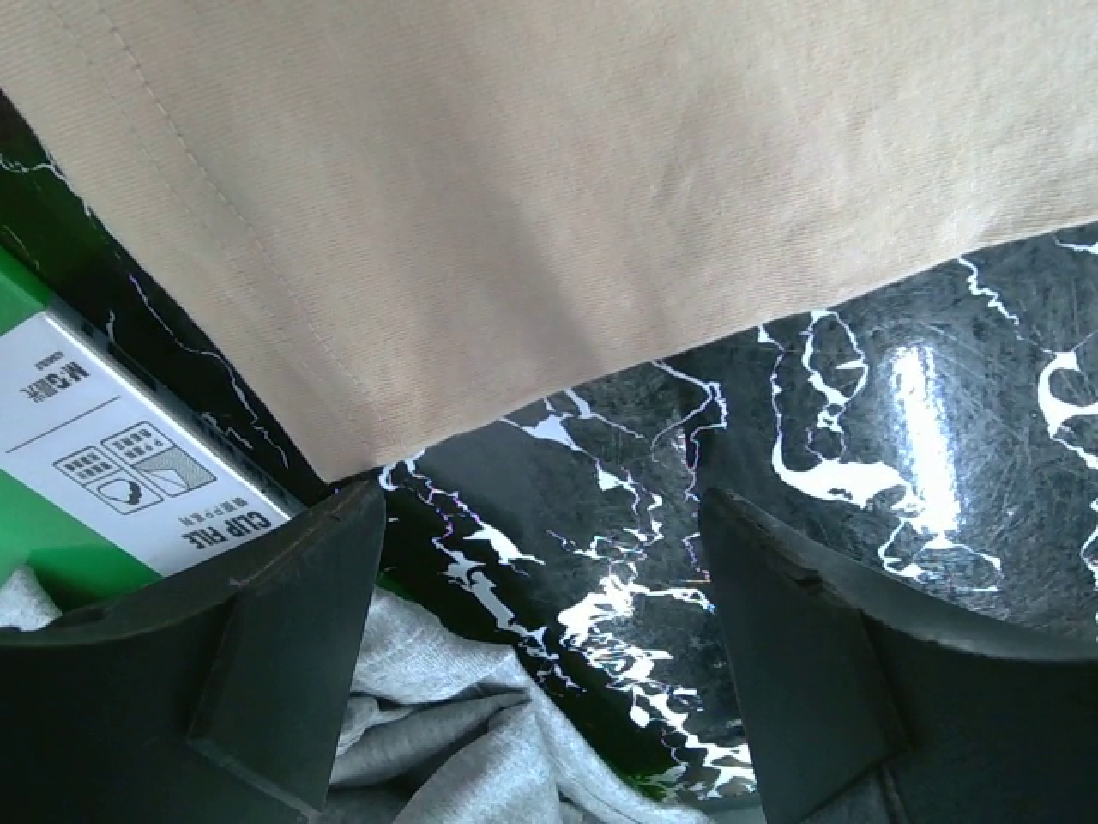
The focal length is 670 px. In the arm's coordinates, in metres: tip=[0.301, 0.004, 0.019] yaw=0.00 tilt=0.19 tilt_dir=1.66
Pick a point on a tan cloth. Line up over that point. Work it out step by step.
Tan cloth: pixel (433, 215)
Spot straight below the gripper: (544, 472)
Offset right in the picture ≈ -0.020 m
Offset up in the picture ≈ 0.063 m
Picture right, in the arm's axes = (cos(yaw), sin(yaw)) = (cos(0.00), sin(0.00)) = (1.000, 0.000)
Picture up, in the arm's axes = (-sin(yaw), cos(yaw)) = (0.000, 1.000)
Move = offset right · picture right + offset up · picture up = -0.020 · (1.000, 0.000) + 0.063 · (0.000, 1.000) = (-0.020, 0.063) m
Goal = tip + move = (0.301, 0.004) + (-0.020, 0.063) = (0.281, 0.067) m
Distance to move = √((-0.020)² + 0.063²) = 0.066 m
Lined up to begin with (within 0.02 m)? 0.066 ≥ 0.02, so no
